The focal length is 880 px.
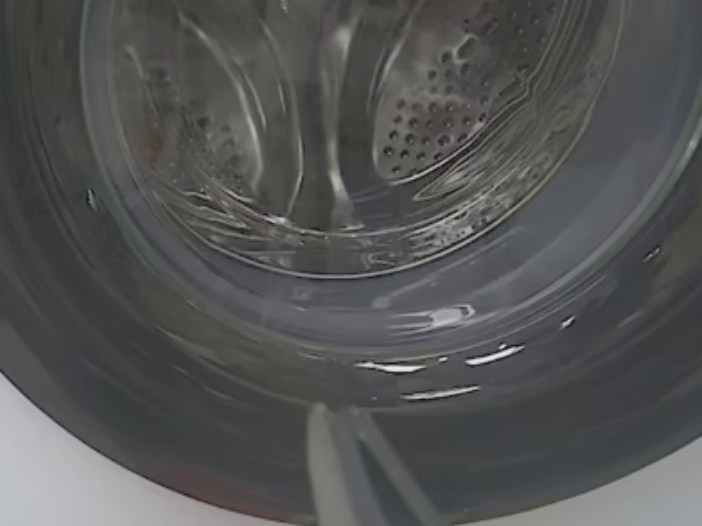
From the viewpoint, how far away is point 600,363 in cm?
49.0

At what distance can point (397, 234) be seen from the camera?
0.551m

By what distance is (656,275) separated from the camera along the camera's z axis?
0.485m

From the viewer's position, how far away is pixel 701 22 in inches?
18.43

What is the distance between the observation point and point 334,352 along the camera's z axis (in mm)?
516

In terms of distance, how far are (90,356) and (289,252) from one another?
145mm

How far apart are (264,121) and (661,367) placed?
247mm

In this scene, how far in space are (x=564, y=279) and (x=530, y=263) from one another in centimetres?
2.6

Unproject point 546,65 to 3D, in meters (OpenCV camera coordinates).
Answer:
(0.101, -0.104, 0.519)

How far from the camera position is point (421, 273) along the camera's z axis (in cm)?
55.5

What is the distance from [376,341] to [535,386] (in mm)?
91

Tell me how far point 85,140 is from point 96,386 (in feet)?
0.428

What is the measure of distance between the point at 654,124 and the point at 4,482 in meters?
0.425

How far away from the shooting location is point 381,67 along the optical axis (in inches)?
20.04

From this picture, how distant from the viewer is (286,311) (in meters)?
0.528

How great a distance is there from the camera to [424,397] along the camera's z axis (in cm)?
49.0

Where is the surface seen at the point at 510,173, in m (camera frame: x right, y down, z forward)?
(0.089, -0.050, 0.547)

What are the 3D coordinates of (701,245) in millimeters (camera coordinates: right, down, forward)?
(169, -6, 478)
